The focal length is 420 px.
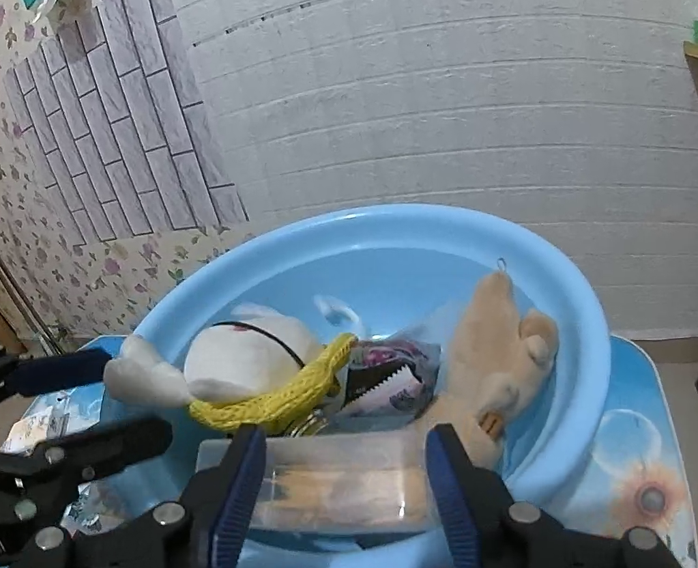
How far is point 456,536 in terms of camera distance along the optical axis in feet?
0.26

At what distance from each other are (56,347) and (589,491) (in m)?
1.56

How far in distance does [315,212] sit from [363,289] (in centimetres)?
56.5

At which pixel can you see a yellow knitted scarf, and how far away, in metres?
(273,407), 0.168 metres

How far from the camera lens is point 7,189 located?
3.314 feet

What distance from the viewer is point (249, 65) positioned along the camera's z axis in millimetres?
680

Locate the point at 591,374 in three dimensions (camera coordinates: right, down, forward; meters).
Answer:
(0.091, 0.032, 0.135)

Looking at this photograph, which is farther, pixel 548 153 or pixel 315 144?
pixel 315 144

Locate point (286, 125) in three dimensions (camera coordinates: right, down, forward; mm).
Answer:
(-115, -299, 741)

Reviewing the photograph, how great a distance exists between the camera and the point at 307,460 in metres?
0.13

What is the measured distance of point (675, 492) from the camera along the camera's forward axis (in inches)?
6.16

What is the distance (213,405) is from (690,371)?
109.9cm

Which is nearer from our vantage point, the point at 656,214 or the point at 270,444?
the point at 270,444

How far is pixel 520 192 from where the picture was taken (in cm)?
70.6

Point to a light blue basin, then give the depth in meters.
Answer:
(590, 299), 0.168 meters

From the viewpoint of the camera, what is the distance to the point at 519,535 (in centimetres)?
6.4

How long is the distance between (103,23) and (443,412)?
967 mm

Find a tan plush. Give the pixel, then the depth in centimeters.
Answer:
(495,341), 17.3 centimeters

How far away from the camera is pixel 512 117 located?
2.069 ft

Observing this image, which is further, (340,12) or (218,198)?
(218,198)
